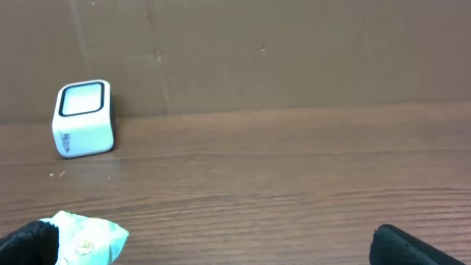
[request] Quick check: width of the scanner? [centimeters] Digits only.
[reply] 9.2
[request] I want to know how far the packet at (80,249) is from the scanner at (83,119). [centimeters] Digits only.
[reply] 34.8
